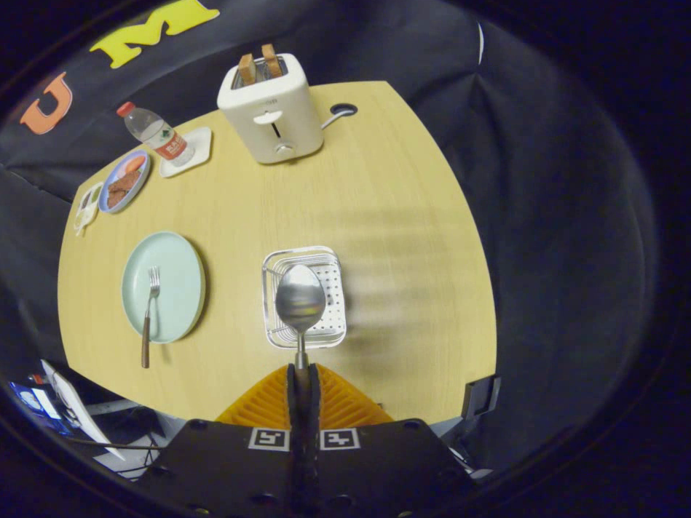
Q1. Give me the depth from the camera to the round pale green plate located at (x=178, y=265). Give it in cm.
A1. 31.3

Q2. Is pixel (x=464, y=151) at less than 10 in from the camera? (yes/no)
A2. no

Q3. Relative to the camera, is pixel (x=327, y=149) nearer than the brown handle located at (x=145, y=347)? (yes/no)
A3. no

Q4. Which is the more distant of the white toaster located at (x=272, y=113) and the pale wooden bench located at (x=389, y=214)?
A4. pale wooden bench

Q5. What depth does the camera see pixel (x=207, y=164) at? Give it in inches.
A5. 14.7

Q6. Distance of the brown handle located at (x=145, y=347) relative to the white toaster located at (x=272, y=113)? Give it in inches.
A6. 17.2

